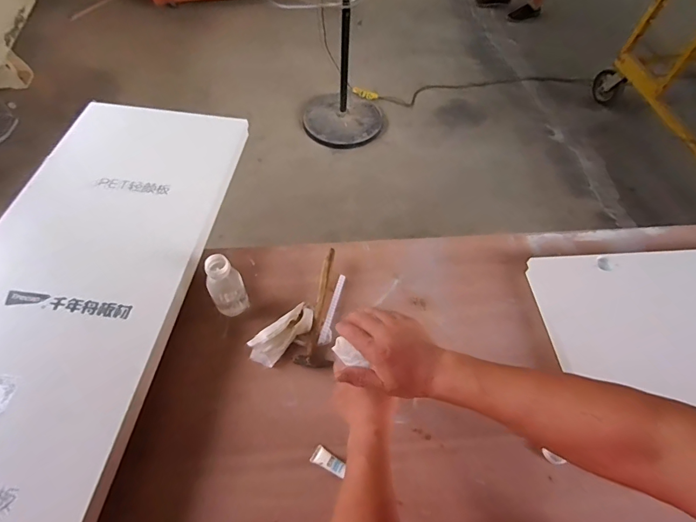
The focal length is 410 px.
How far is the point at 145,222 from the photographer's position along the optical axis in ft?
2.596

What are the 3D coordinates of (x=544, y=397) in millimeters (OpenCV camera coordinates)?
(210, 146, 433)

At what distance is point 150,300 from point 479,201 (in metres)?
1.613

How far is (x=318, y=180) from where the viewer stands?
2121mm

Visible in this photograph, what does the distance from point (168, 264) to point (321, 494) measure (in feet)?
1.552

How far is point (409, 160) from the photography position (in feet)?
7.368

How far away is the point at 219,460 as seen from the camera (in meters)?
0.652

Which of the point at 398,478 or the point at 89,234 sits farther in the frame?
the point at 89,234

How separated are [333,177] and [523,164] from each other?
3.172 feet

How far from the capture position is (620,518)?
593mm

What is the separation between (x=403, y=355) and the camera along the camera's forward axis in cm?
50.4

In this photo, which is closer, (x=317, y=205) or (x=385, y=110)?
(x=317, y=205)

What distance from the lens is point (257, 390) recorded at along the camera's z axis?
0.717m

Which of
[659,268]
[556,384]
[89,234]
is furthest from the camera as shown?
[659,268]

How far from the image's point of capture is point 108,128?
911mm

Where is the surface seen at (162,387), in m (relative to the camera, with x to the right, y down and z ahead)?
(-0.304, 0.208, 0.665)

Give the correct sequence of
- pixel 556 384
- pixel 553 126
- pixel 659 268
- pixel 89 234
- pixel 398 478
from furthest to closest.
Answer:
pixel 553 126
pixel 659 268
pixel 89 234
pixel 398 478
pixel 556 384

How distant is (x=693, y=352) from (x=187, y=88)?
2199 mm

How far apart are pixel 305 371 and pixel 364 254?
284 millimetres

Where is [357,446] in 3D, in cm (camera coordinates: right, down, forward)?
(1.1, 22.6, 49.5)

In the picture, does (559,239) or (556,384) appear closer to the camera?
(556,384)

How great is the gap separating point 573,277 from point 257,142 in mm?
1670

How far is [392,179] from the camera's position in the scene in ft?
7.218
